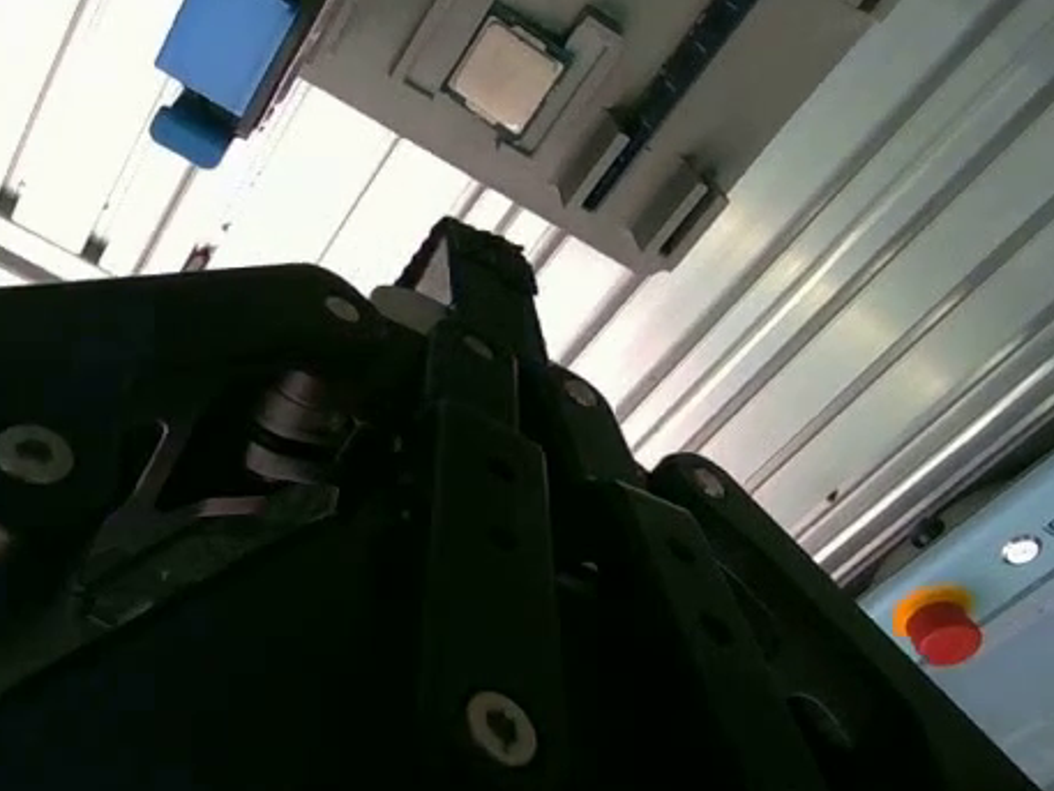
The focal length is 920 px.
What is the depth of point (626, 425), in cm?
42.9
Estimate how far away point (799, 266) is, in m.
0.383
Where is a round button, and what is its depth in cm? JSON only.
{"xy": [944, 630], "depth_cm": 40.8}
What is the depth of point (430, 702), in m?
0.064
